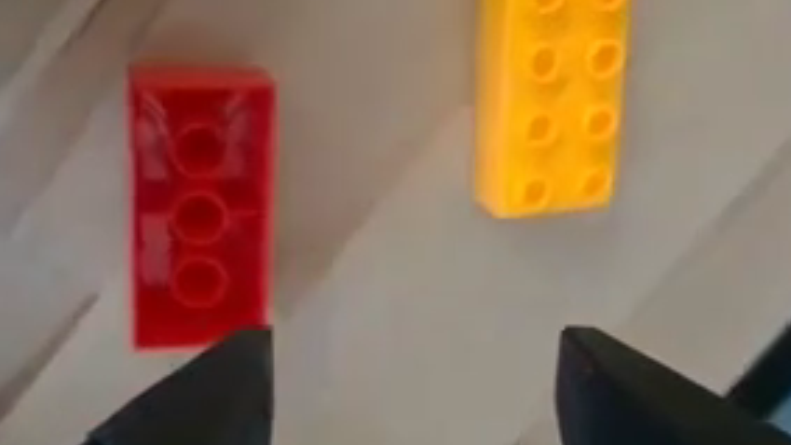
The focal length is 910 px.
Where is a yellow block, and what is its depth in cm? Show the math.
Position in the image: (554, 82)
Opposite edges: (475, 82), (623, 85)
Apparent span = sqrt((623 - 475)^2 + (85 - 82)^2) = 148 px
Actual span: about 3.7 cm
Distance from the camera = focal length * actual span / apparent span = 910 * 3.7 / 148 = 22.8 cm
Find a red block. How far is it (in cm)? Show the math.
Position in the image: (202, 205)
Opposite edges: (129, 208), (269, 208)
Apparent span = 269 - 129 = 140 px
Actual span: about 3.3 cm
Distance from the camera = focal length * actual span / apparent span = 910 * 3.3 / 140 = 21.4 cm
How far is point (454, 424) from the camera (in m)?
0.282
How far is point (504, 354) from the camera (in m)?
0.277
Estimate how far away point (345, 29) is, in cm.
22.7
